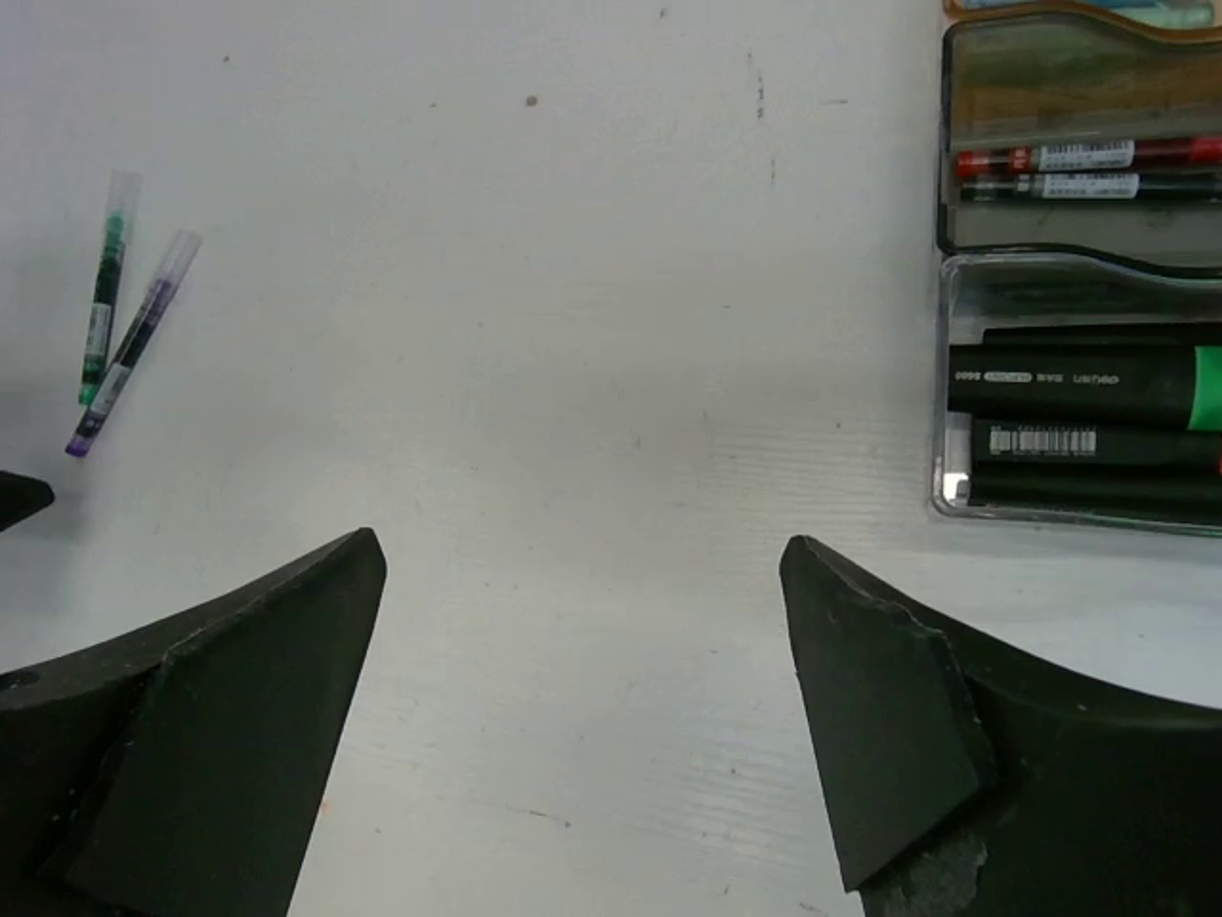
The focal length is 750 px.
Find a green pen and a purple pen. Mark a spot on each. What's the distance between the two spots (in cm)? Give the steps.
Green pen: at (125, 182), depth: about 44.4 cm
Purple pen: at (172, 268), depth: about 41.8 cm
Gap across the image: about 7.4 cm
Depth gap = 44.4 - 41.8 = 2.6 cm
Distance = sqrt(gap across the image^2 + depth gap^2) = sqrt(7.4^2 + 2.6^2) = 7.8 cm
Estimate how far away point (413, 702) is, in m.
0.334
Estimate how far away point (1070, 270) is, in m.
0.225
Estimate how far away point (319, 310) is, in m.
0.384
